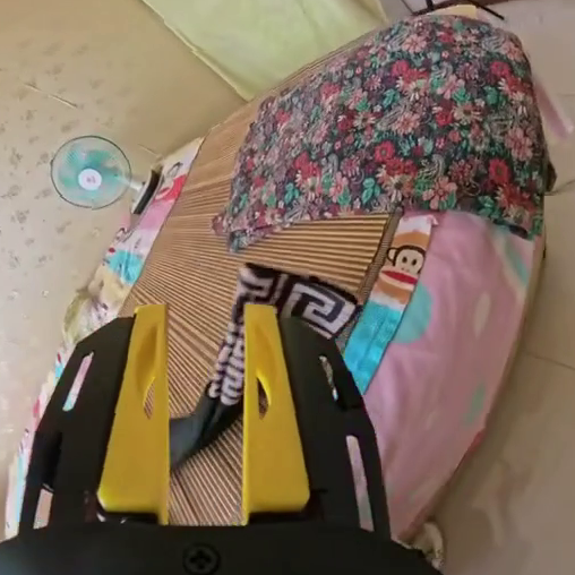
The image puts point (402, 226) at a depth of 390mm.
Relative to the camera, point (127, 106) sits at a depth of 1541mm.
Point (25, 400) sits 1391mm from the camera.
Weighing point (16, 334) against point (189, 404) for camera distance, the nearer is point (189, 404).
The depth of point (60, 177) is 1177mm.
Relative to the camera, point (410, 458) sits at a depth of 275mm.
